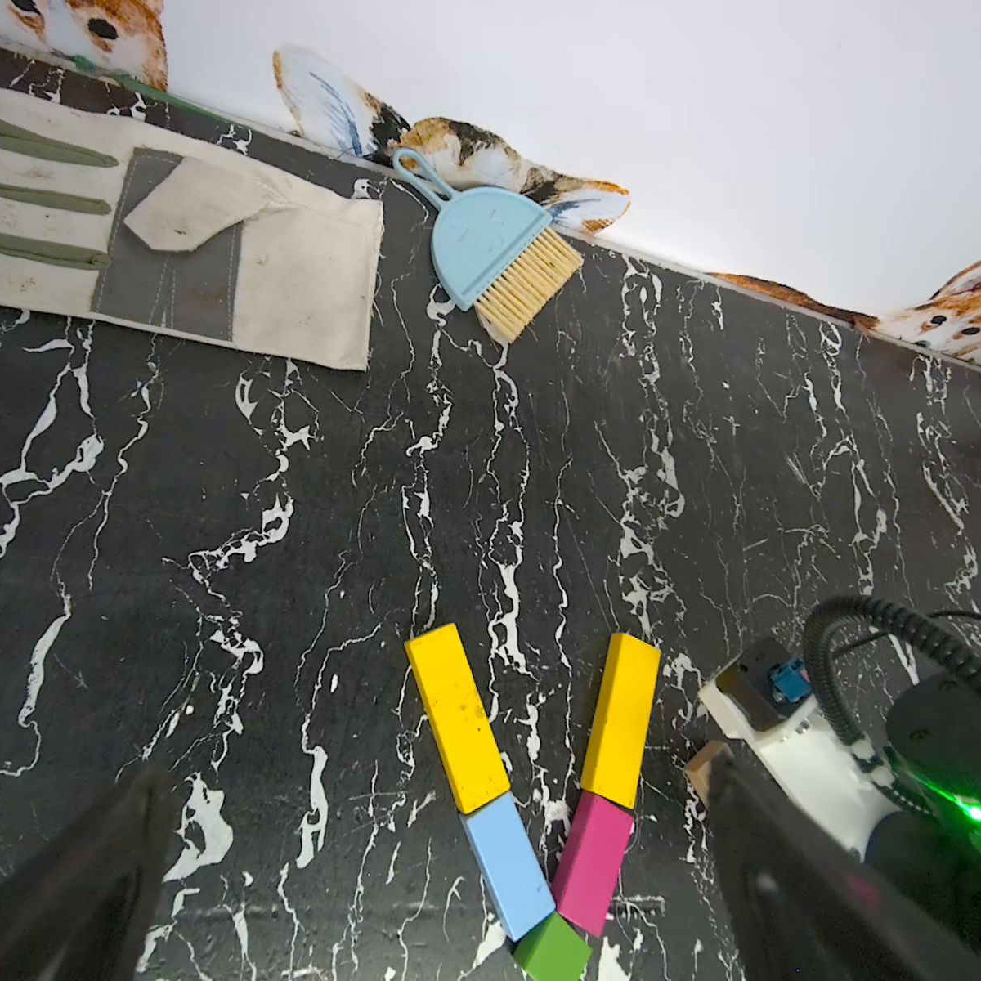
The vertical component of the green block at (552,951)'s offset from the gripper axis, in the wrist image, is 24.4 cm down.
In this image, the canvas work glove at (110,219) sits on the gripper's left.
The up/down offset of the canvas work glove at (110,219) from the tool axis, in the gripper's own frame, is 6.9 cm up.
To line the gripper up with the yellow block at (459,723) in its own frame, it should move 0.8 cm to the right and 16.2 cm down.
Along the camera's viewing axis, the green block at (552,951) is 28.3 cm out.
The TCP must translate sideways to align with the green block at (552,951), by 5.5 cm to the right.
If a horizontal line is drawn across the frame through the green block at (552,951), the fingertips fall above it.
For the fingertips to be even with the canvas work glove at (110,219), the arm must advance 29.9 cm.
